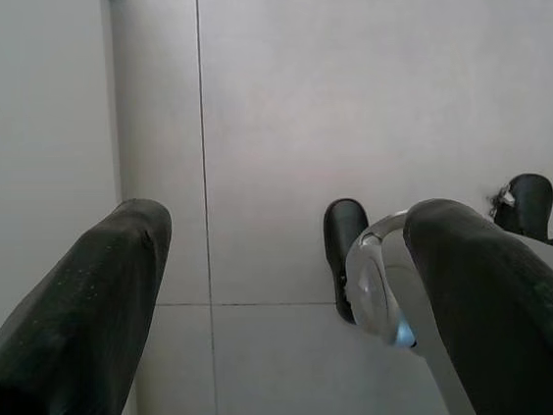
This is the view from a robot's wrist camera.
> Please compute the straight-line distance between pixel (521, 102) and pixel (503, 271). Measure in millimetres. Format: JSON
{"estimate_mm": 655}
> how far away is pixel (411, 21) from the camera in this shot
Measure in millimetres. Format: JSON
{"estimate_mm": 599}
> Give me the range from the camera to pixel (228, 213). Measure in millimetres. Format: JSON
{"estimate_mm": 649}
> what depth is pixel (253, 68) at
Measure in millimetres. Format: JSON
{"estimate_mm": 612}
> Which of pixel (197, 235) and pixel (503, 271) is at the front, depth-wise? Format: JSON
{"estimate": "pixel (503, 271)"}
